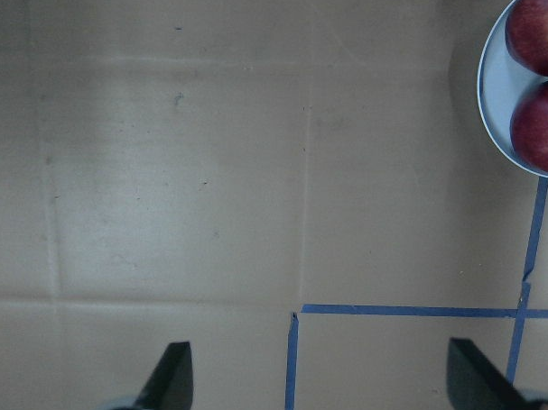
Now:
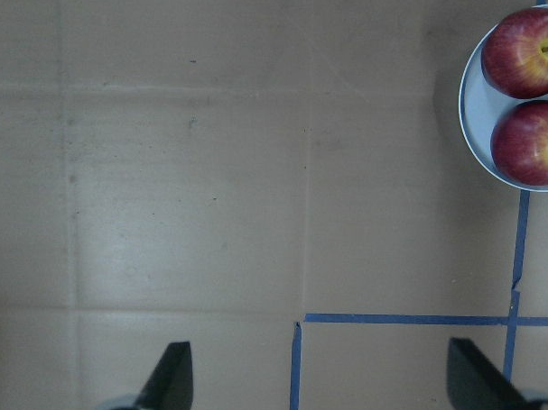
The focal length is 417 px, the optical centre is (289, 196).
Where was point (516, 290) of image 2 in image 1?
[527, 282]
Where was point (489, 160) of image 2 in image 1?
[508, 144]
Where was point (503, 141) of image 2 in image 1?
[525, 125]
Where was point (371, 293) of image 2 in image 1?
[373, 284]
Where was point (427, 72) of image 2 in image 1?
[443, 43]
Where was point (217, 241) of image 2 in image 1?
[208, 229]
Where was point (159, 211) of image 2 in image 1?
[144, 196]
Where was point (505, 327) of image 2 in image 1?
[512, 319]
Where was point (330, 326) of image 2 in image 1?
[329, 318]
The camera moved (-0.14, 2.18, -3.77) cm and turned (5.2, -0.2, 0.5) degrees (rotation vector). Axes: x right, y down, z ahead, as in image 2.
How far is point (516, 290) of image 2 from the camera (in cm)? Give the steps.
Same point in image 1: (527, 282)
Lens distortion: small
Corrected for the turn = (527, 282) rotated by (-5.2, 0.2, -0.5) degrees = (535, 320)
Shift in y = 320 - 290 = 30 px
Pixels from centre = 320 - 196 = 124 px
Depth = (focal length × move down - pixels from centre × move ahead) / shift = (417 × 2.18 - 124 × (-3.77)) / 30 = (909.06 - (-467.48)) / 30 = 1376.54 / 30 = 45.9 cm
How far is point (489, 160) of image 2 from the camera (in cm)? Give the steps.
Same point in image 1: (508, 144)
Lens distortion: small
Corrected for the turn = (508, 144) rotated by (-5.2, 0.2, -0.5) degrees = (508, 180)
Shift in y = 180 - 160 = 20 px
Pixels from centre = 180 - 196 = -16 px
Depth = (focal length × move down - pixels from centre × move ahead) / shift = (417 × 2.18 - (-16) × (-3.77)) / 20 = (909.06 - 60.32) / 20 = 848.74 / 20 = 42.4 cm
